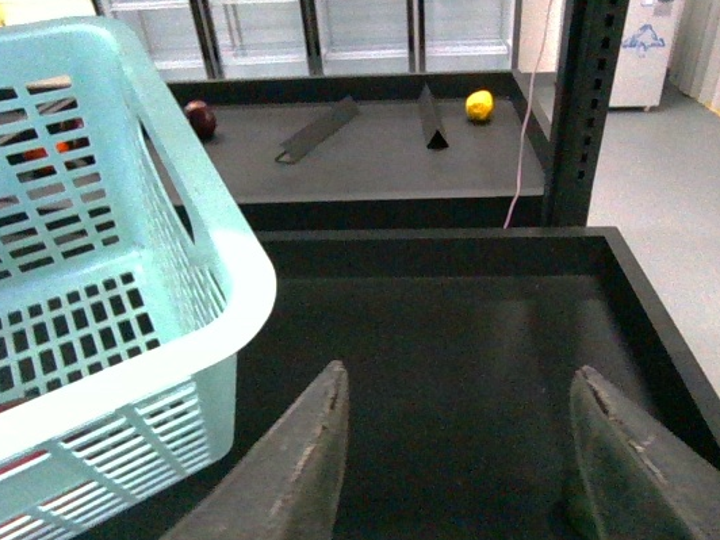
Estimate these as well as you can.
<question>Determine if the basket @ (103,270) is positioned left of the end effector. Reply YES or NO.</question>
<answer>YES</answer>
